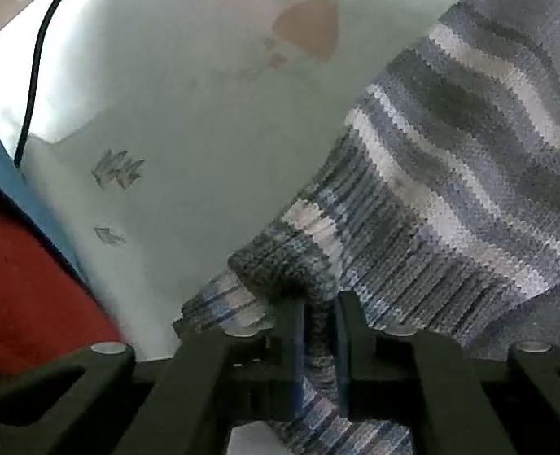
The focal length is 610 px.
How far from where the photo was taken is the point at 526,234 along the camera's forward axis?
186mm

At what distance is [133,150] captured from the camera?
11.63 inches

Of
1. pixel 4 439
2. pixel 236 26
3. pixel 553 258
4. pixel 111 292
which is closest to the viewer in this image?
pixel 4 439

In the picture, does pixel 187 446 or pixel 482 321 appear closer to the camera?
pixel 187 446

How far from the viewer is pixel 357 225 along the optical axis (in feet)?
0.68

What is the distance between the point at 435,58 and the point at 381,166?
50 millimetres

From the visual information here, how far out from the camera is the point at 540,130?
195 mm

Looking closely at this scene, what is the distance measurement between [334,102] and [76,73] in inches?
6.96

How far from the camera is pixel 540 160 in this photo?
0.629 feet

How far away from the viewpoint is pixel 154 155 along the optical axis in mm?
288

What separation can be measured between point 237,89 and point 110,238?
0.09m

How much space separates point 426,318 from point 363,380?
0.331ft

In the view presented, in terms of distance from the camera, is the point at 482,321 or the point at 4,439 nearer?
the point at 4,439

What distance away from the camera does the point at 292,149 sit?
25.5 centimetres

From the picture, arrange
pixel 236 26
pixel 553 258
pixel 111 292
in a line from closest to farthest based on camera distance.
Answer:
pixel 553 258, pixel 111 292, pixel 236 26

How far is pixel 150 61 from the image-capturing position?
0.32m

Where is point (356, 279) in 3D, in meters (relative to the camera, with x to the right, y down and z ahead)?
(0.025, 0.018, 0.200)

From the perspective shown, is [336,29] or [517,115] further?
[336,29]

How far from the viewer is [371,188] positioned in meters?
0.21

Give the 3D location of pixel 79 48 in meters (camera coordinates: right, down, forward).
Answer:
(-0.130, -0.111, 0.359)

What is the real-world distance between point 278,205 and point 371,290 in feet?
0.21

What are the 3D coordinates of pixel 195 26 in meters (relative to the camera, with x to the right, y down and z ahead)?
(-0.048, -0.110, 0.320)
